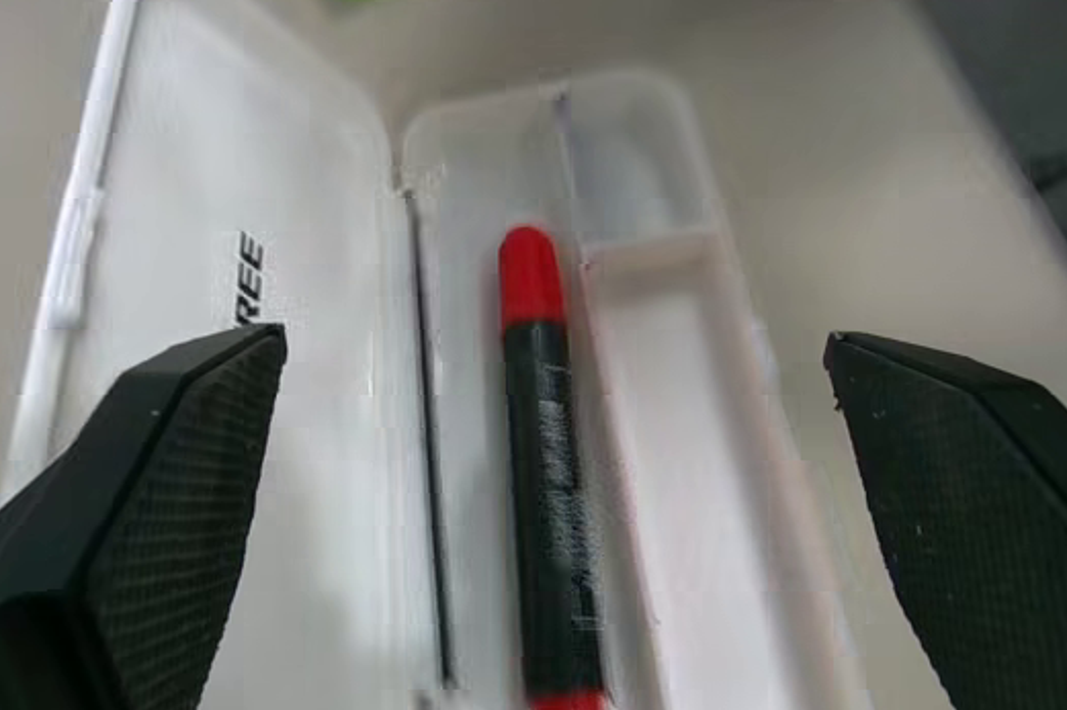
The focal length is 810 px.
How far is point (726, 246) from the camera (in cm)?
22.3
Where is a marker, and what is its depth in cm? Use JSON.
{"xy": [553, 563], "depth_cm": 17.9}
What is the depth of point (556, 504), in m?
0.19
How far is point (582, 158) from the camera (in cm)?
24.8
